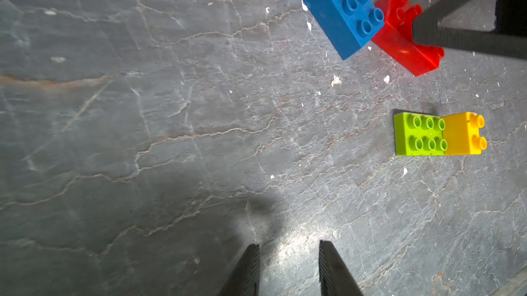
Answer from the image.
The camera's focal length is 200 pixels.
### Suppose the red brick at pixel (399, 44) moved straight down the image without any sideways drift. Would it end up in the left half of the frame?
No.

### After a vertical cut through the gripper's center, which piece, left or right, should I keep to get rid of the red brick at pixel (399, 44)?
Left.

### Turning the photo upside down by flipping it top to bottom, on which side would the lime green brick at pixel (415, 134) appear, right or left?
Right.

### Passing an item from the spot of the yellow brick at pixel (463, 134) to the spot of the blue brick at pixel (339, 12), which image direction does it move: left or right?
Left.

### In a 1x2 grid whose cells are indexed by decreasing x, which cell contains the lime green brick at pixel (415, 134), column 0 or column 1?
Column 0.

